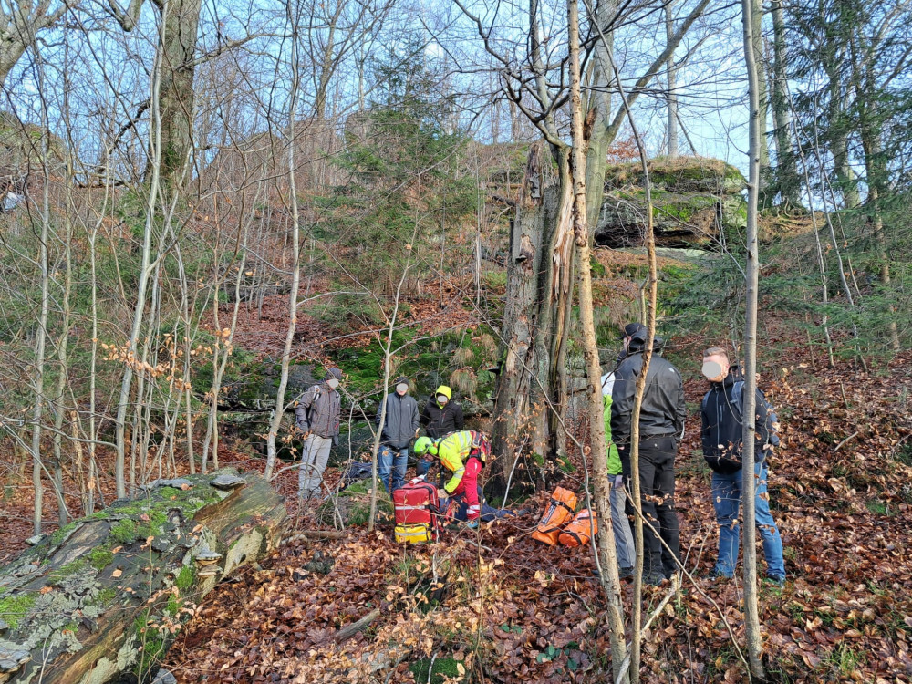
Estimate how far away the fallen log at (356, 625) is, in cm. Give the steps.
Edge pixels: (334, 640), (380, 613)
True size ≈ 44.5 cm
Size in pixels = √((380 - 334)² + (640 - 613)²) = 53 px
Focal length ≈ 520 px
Depth = focal length × true size / size in pixels = 520 × 44.5 / 53 = 436.6 cm
